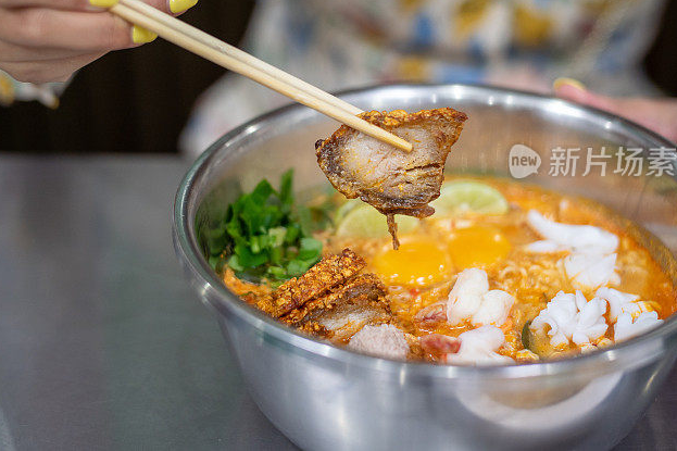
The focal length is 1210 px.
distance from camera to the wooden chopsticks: 46 centimetres.
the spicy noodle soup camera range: 52 centimetres.
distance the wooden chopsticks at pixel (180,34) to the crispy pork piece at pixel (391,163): 11 centimetres.
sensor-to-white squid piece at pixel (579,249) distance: 55 centimetres.
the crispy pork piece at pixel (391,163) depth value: 50 centimetres.
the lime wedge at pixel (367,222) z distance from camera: 57 centimetres.
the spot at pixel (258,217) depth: 55 centimetres.
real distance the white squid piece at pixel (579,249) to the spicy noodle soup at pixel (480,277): 6 centimetres.
